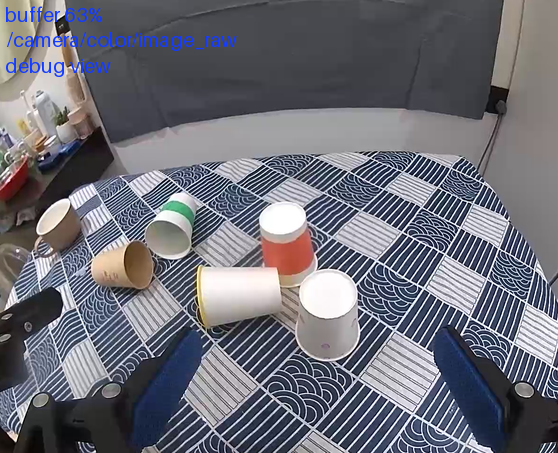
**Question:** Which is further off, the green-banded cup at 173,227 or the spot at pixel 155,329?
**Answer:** The green-banded cup at 173,227.

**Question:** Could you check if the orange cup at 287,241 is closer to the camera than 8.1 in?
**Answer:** No.

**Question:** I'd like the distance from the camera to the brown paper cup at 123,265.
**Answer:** 13.5 in.

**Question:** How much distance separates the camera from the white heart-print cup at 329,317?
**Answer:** 9.2 in.

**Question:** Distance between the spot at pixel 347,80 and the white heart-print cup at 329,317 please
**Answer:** 24.3 in.

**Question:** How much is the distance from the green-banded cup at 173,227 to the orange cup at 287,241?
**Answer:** 7.4 in.

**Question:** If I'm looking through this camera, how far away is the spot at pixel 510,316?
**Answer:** 10.8 in.

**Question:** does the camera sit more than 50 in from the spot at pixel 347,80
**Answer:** No.

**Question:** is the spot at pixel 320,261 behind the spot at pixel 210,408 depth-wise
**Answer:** Yes.

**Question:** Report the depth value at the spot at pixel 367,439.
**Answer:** 8.6 in.

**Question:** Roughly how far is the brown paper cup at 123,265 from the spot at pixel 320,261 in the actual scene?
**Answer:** 10.5 in.

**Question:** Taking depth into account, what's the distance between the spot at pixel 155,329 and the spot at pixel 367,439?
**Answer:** 11.2 in.

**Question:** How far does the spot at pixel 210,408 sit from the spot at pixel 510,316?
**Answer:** 15.2 in.

